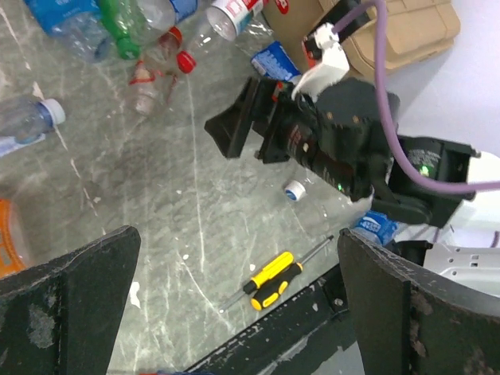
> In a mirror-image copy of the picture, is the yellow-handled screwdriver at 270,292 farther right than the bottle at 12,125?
no
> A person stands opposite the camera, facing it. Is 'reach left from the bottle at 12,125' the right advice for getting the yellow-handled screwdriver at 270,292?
yes
